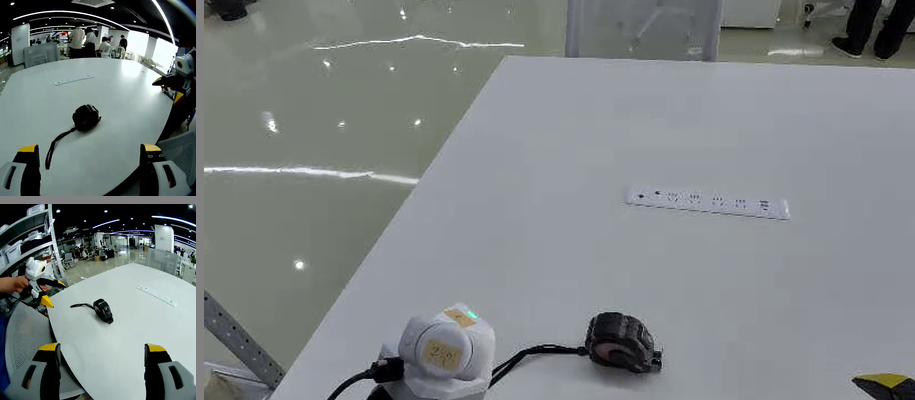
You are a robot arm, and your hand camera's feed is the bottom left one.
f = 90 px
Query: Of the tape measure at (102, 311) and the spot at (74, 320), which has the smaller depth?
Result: The tape measure at (102, 311) is closest.
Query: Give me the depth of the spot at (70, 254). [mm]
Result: 4120 millimetres from the camera.
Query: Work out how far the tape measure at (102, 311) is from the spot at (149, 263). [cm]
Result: About 102.3 centimetres.
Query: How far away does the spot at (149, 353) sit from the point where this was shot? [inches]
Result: About 2.9 inches.
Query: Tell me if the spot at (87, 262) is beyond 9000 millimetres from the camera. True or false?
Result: false
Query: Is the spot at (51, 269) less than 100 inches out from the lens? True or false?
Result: true
